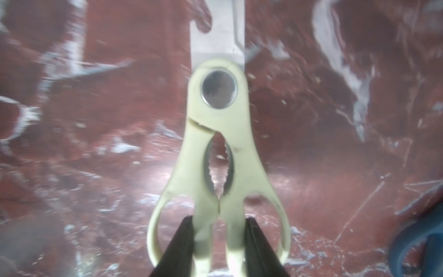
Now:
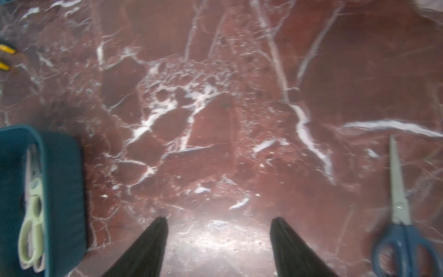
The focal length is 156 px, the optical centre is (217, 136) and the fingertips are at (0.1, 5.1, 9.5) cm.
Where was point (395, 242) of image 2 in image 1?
[441, 234]
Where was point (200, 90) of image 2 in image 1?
out of view
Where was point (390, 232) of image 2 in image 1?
[442, 221]
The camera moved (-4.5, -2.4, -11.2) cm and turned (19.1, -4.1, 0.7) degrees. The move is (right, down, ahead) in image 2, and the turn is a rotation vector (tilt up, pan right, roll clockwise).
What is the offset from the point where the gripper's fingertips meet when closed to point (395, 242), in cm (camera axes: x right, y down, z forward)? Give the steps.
In image 1: (441, 234)
Lens distortion: small
Without the rotation = (441, 234) rotated by (-19.1, 4.1, -0.7) degrees = (584, 352)
Shift in x = 584 - 395 = 189 px
Pixels from centre = 584 - 217 = 367 px
Depth = (focal length * move right - pixels from centre * move ahead) / shift = (156 * (-4.5) - 367 * (-11.2)) / 189 = (-702 - (-4110.4)) / 189 = 3408.4 / 189 = 18.0 cm
Right of the camera: about 20.6 cm
Down from the camera: about 11.5 cm
From the fingertips = (right, down, depth) - fingertips = (20.6, 11.5, 18.0) - (0.1, 5.1, 9.5) = (20.5, 6.4, 8.5) cm
Between the fingers? no
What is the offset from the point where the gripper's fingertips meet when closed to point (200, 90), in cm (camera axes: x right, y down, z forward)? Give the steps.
In image 1: out of view, so can't triangulate
Depth: about 25.1 cm
Right of the camera: about -2.7 cm
Down from the camera: about -6.9 cm
From the fingertips = (right, down, depth) - fingertips = (-2.7, -6.9, 25.1) - (0.1, 5.1, 9.5) = (-2.8, -12.0, 15.6) cm
Between the fingers? no
